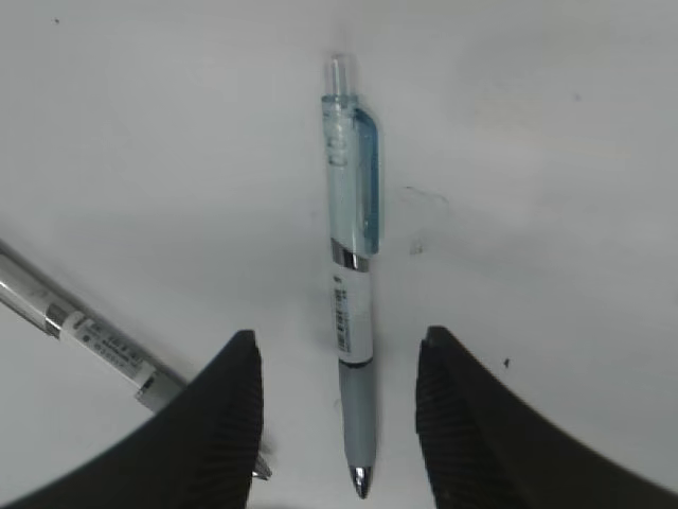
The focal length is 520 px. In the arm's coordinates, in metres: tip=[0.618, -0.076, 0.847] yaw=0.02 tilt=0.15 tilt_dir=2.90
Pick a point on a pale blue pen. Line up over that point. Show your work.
Pale blue pen: pixel (352, 137)
Where the gripper would land: (352, 266)
Error right in the picture: about -0.001 m
Error up in the picture: about 0.039 m
Picture right, in the arm's axes = (cos(yaw), sin(yaw)) = (cos(0.02), sin(0.02)) = (1.000, 0.020)
Picture up, in the arm's axes = (-sin(yaw), cos(yaw)) = (-0.020, 1.000)
Move = error right * picture right + error up * picture up = -0.001 * (1.000, 0.020) + 0.039 * (-0.020, 1.000) = (-0.002, 0.039) m
Target = tip + move = (0.618, -0.076) + (-0.002, 0.039) = (0.616, -0.037) m
Distance to move = sqrt((-0.002)^2 + 0.039^2) = 0.039 m
Lined up before the move (within 0.02 m)? 0.039 >= 0.02, so no
